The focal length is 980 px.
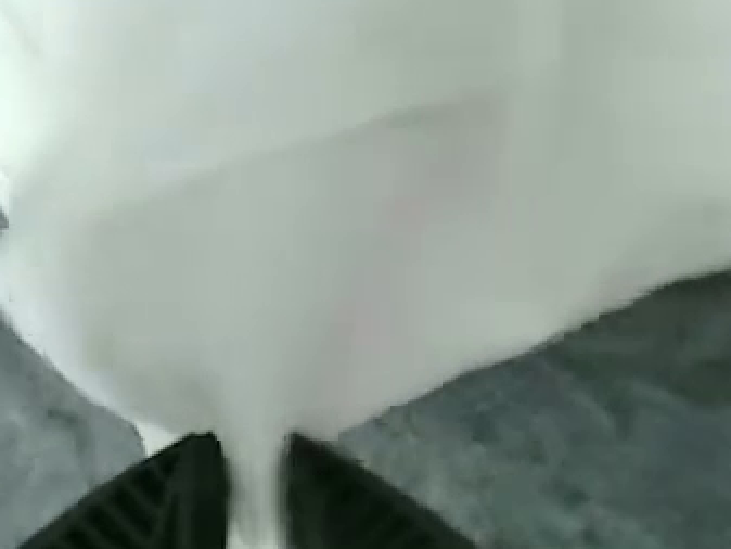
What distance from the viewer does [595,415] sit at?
0.16 metres

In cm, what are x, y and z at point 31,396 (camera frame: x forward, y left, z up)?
(15.8, 5.5, -2.0)

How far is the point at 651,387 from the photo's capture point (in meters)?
0.16

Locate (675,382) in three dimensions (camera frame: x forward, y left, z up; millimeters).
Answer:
(156, -48, -17)

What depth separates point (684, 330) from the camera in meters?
0.15

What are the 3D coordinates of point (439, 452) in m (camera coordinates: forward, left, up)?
(0.159, -0.012, -0.029)

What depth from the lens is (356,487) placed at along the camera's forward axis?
11.5 cm

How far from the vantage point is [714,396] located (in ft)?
0.51

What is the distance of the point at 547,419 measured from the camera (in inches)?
6.19

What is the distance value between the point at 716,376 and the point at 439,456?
44 mm

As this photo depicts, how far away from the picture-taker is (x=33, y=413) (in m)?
0.16

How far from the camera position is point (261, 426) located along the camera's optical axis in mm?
131

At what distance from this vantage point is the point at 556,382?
6.14 inches
